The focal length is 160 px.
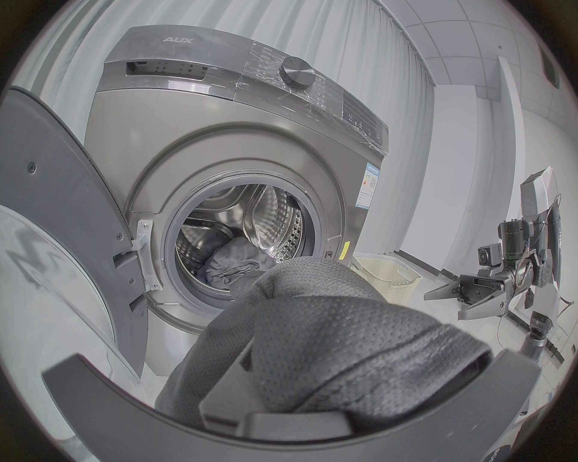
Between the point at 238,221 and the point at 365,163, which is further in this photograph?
the point at 238,221

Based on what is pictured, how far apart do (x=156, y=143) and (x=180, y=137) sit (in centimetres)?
3.3

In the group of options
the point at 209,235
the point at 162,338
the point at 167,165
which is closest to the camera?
the point at 167,165

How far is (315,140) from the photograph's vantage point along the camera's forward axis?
0.811ft

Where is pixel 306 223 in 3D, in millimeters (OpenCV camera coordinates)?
(40, -15, 342)

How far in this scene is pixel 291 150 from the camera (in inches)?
9.53

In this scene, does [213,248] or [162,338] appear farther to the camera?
[213,248]

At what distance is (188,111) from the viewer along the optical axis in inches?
5.89

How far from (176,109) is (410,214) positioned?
2543mm

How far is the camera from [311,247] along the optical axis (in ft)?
1.183

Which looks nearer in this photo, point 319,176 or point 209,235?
point 319,176

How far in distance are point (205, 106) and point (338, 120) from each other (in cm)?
22.1

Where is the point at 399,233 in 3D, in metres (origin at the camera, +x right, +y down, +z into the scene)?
(1.533, 0.044, 1.879)

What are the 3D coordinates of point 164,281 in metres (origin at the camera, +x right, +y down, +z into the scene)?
(-0.218, 0.091, 0.225)

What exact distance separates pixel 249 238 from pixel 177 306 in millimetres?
342

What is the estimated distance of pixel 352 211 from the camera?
1.188ft

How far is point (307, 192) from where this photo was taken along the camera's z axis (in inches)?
11.41

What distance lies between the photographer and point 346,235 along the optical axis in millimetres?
387

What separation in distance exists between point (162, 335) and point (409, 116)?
230.3 centimetres

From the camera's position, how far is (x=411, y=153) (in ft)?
4.486

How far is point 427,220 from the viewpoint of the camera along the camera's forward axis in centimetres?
172.4

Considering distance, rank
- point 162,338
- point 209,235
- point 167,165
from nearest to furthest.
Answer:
point 167,165, point 162,338, point 209,235

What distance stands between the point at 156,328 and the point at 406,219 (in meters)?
2.510
